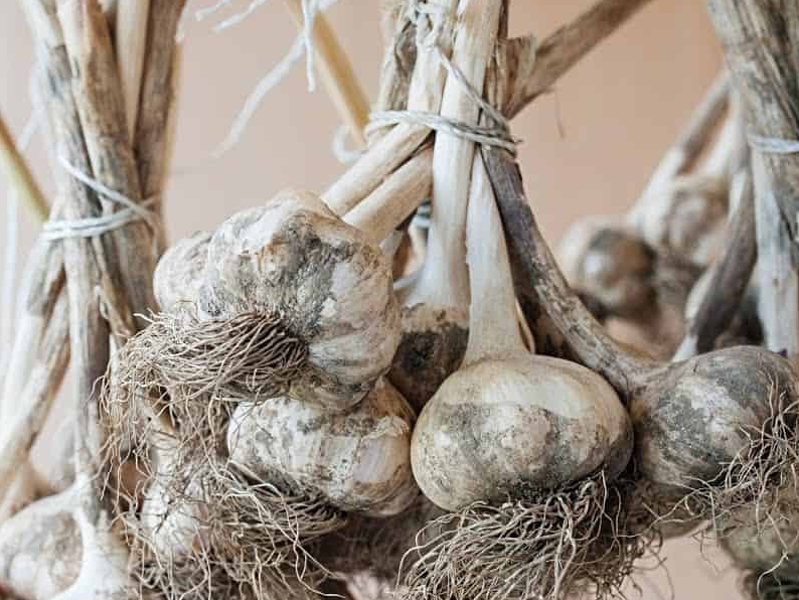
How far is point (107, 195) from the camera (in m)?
0.55
